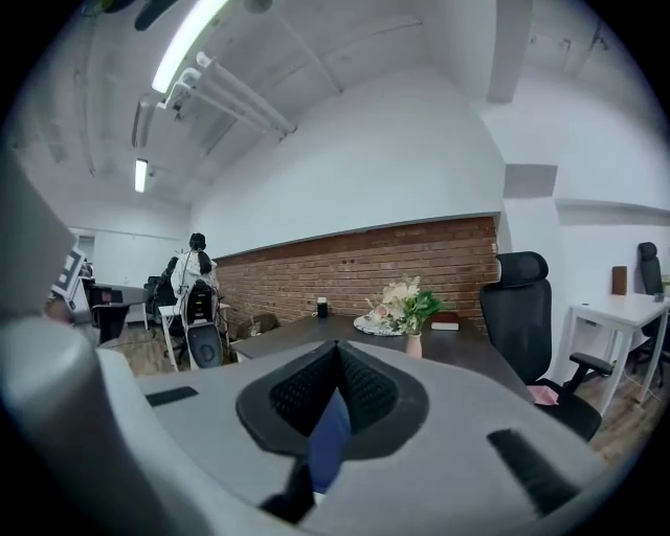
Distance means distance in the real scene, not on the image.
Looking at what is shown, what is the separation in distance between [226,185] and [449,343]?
10.957 ft

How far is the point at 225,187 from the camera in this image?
2208 millimetres

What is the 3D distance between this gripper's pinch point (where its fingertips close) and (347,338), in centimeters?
77.0

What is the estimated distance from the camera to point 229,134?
65.79 inches

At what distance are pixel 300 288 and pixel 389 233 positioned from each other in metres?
0.946

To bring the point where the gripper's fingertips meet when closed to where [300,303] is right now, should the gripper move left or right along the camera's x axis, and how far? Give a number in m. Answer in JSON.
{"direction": "left", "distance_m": 0.346}

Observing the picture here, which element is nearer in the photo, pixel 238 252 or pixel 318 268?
pixel 318 268

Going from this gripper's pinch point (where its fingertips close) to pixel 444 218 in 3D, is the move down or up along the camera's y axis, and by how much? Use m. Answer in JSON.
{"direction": "up", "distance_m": 0.342}

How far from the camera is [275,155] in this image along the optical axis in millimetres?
1591

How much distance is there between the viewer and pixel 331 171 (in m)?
1.212

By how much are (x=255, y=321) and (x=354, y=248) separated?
53.73 inches

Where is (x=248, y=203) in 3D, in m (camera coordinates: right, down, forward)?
(-1.128, -0.774, 1.789)

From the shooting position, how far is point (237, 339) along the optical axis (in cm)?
152.1

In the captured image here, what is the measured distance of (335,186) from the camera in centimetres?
118.9

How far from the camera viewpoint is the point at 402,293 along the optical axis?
43.0 cm

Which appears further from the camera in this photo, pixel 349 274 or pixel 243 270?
pixel 243 270

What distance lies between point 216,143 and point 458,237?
3.313 meters

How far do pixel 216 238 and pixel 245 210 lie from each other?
3.273ft

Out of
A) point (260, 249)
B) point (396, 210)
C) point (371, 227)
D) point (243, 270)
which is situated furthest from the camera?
point (243, 270)

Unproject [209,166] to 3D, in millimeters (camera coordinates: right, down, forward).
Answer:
(-2393, -1832, 2212)

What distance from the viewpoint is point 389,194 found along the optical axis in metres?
0.991

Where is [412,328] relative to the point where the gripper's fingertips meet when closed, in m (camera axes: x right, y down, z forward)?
(0.248, 0.151, 0.352)

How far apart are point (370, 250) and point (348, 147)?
89.1cm

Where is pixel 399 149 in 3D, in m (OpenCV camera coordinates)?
(0.447, -0.832, 0.952)

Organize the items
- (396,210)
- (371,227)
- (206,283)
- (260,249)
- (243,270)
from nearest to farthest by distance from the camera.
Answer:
(396,210)
(371,227)
(206,283)
(260,249)
(243,270)

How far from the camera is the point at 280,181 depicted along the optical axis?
1513mm

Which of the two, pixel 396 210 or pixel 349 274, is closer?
pixel 396 210
